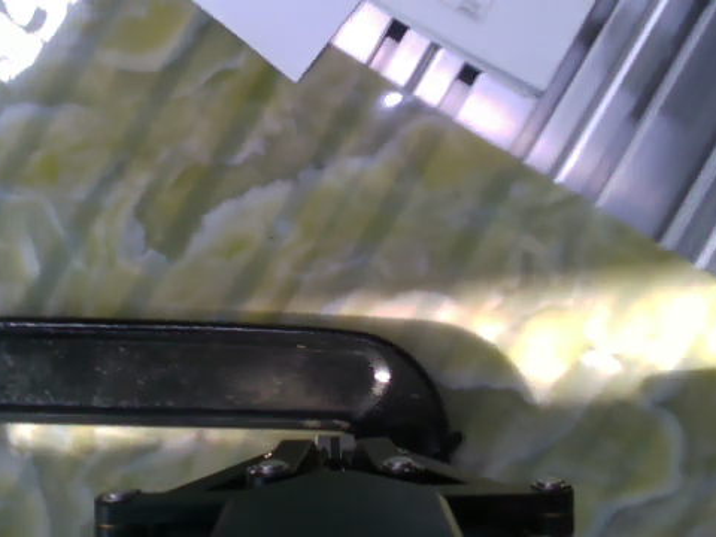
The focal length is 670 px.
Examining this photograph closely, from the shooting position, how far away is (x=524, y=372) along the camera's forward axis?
1.032 ft

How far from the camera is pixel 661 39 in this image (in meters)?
0.322

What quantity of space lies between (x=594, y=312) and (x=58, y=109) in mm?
263

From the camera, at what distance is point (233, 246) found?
307 mm

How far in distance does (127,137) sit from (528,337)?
20.6 cm

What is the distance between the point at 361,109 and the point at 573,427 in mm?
177

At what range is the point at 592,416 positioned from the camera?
316 millimetres

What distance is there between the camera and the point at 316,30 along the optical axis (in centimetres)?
31.1

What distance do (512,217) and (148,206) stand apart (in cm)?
16.8

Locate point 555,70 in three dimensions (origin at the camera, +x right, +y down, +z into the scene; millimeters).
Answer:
(93, -93, 318)

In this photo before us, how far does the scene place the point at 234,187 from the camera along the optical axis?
308 millimetres

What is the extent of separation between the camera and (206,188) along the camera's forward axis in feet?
1.007

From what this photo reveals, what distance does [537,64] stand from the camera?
0.318 metres

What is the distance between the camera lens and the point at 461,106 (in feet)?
1.034

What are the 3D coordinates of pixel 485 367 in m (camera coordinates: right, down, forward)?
(0.059, 0.046, 0.314)

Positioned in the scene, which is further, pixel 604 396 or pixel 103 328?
pixel 604 396

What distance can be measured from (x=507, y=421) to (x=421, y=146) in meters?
0.133

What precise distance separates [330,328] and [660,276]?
6.17 inches

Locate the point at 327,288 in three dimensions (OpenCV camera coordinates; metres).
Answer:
(-0.014, 0.009, 0.310)

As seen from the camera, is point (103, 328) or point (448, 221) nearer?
point (103, 328)
